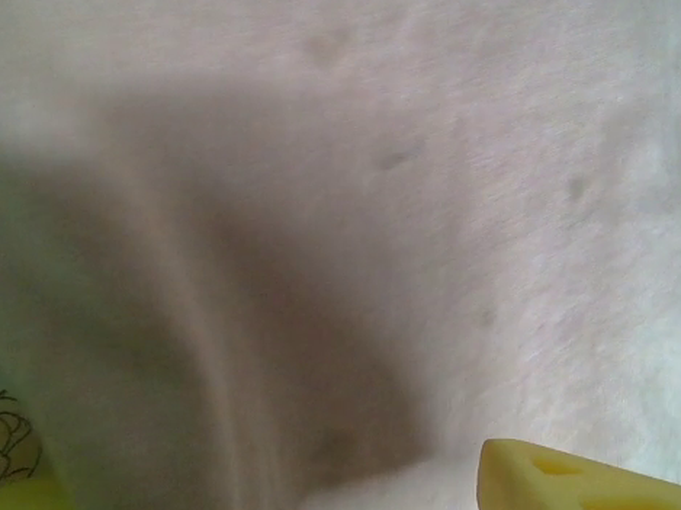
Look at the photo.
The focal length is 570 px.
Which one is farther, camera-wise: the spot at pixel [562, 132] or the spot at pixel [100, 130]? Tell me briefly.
Looks like the spot at pixel [562, 132].
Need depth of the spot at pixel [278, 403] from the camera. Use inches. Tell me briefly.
Close to 4.0 in.
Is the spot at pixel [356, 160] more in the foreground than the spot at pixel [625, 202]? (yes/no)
yes
